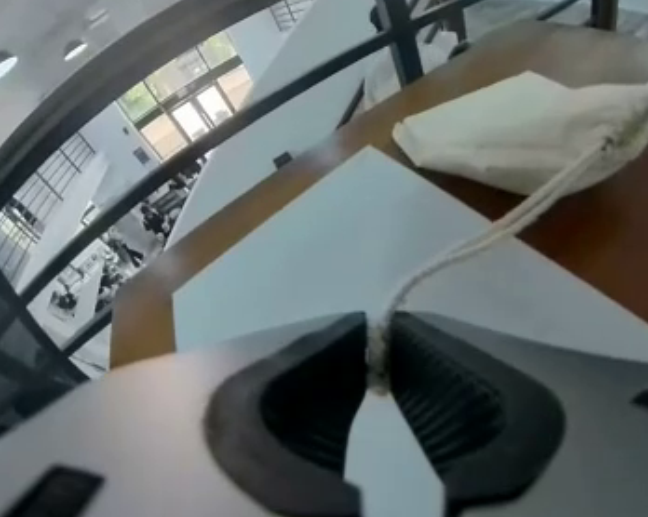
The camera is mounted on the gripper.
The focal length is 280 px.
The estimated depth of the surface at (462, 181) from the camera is 253 millimetres.
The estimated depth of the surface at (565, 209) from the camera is 188 millimetres.
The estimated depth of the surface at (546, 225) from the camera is 192 millimetres.
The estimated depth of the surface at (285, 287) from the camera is 213 millimetres.
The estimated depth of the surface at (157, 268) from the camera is 415 millimetres.
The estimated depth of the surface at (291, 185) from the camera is 386 millimetres.
